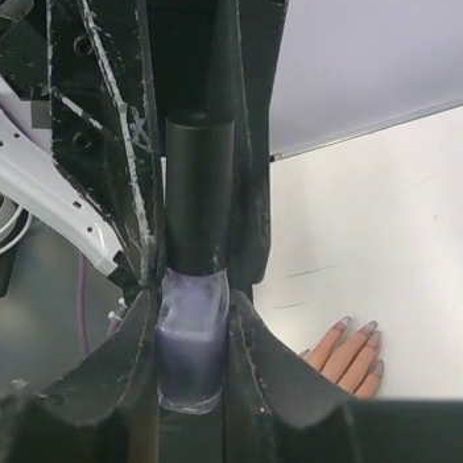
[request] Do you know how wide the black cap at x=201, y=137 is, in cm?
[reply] 1.4 cm.
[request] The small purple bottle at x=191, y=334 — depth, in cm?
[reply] 11.3 cm.
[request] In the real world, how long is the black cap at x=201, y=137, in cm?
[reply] 3.6 cm.
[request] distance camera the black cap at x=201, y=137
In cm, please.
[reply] 10.4 cm.
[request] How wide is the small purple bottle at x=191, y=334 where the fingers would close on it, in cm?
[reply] 1.4 cm.
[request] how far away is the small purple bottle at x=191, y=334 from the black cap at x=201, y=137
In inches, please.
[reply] 1.7 in.
